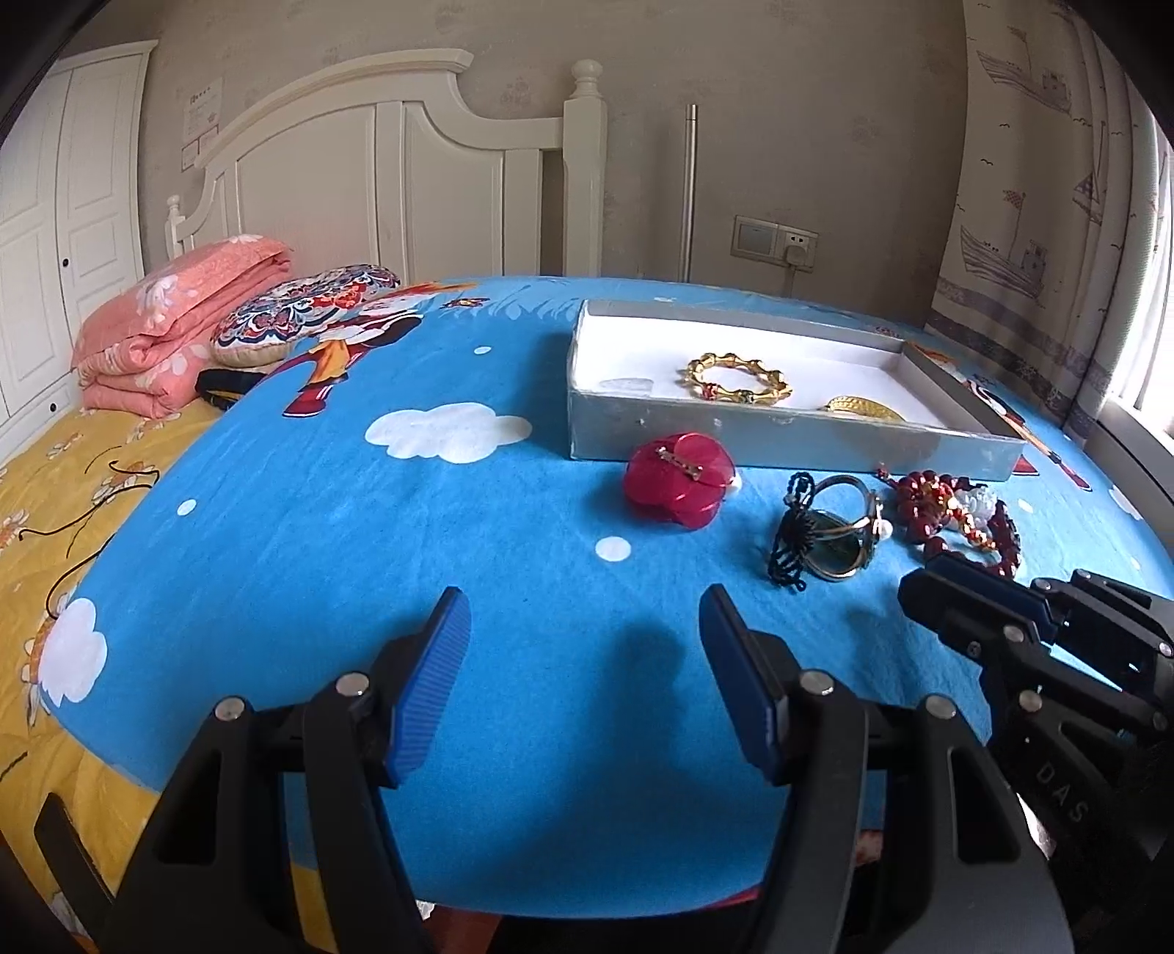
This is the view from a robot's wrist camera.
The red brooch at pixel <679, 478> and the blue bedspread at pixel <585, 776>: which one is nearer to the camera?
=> blue bedspread
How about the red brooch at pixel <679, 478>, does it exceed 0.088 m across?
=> No.
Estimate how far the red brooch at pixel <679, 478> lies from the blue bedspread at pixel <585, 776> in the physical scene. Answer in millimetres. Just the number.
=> 106
